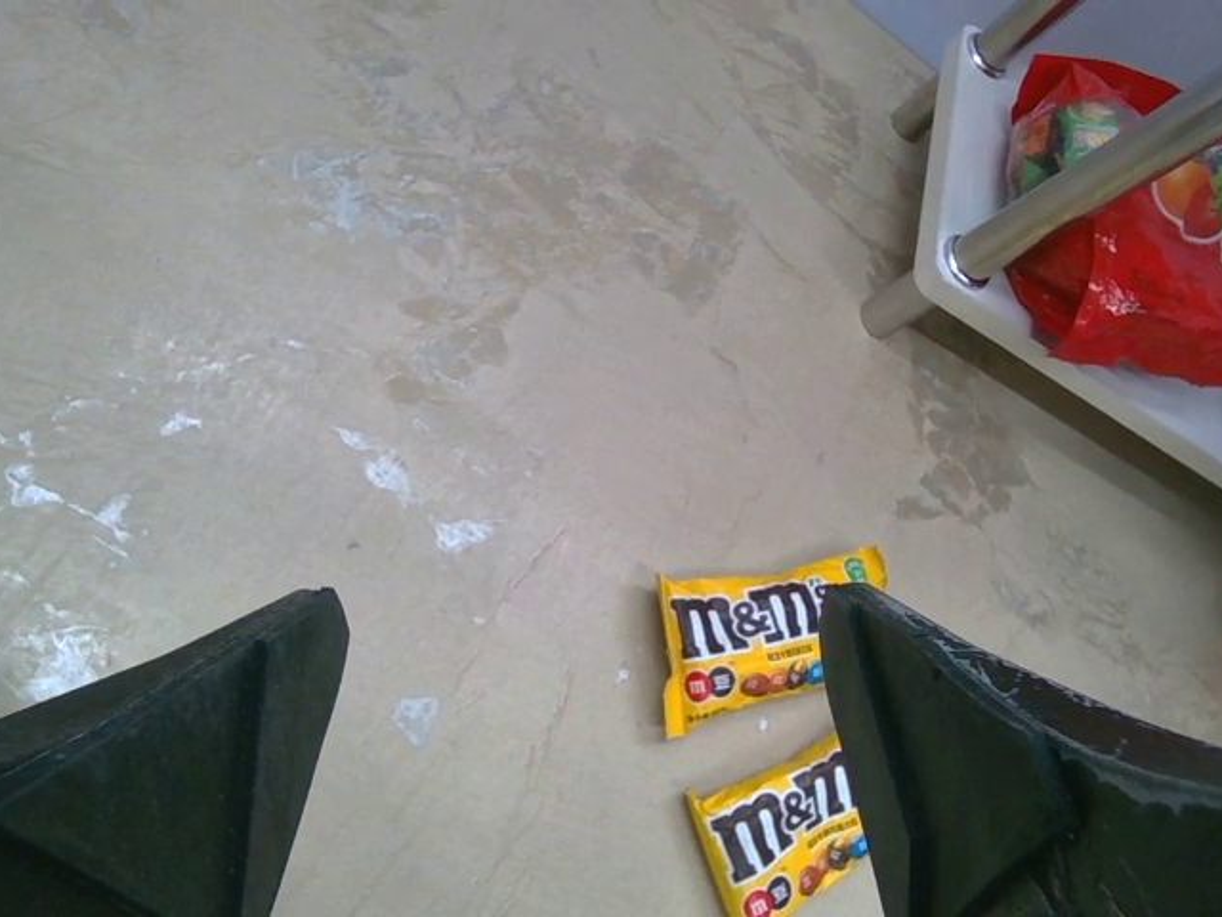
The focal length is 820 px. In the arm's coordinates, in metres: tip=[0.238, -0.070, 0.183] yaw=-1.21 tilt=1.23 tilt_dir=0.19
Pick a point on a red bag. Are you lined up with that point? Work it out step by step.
Red bag: at (1152, 285)
Spot straight below the gripper: (390, 689)
Offset right in the picture ≈ 0.300 m
Offset up in the picture ≈ 0.182 m
Picture right, in the arm's axes = (cos(yaw), sin(yaw)) = (cos(-1.21), sin(-1.21)) = (0.353, -0.936)
Picture up, in the arm's axes = (-sin(yaw), cos(yaw)) = (0.936, 0.353)
Move = offset right * picture right + offset up * picture up = 0.300 * (0.353, -0.936) + 0.182 * (0.936, 0.353) = (0.276, -0.217) m
New position = tip + move = (0.238, -0.070) + (0.276, -0.217) = (0.514, -0.287) m
Distance to move = sqrt(0.276^2 + (-0.217)^2) = 0.351 m
Lined up (within 0.02 m)? 0.351 >= 0.02, so no
